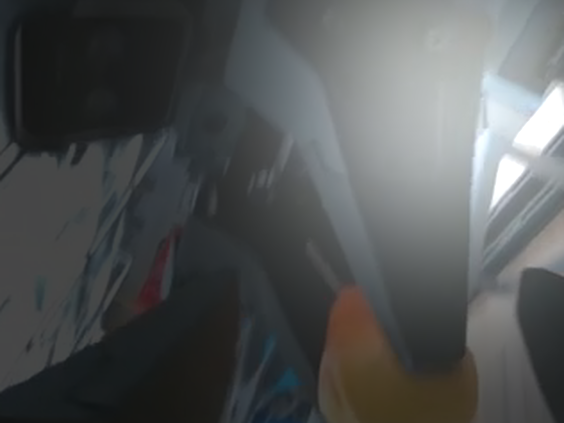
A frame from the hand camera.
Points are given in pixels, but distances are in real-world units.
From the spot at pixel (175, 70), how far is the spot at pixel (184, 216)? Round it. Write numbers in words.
two inches
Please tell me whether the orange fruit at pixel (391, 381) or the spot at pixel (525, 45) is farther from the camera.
the spot at pixel (525, 45)
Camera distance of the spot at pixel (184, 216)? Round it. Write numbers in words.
eight inches
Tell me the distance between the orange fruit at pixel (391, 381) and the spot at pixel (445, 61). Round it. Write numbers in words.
three inches
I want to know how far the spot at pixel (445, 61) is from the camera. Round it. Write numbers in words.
five inches
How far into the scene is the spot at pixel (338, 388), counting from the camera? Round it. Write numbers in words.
four inches
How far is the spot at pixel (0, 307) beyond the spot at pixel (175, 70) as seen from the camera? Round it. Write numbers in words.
one hundred forty-four inches
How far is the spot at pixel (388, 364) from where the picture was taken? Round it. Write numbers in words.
four inches
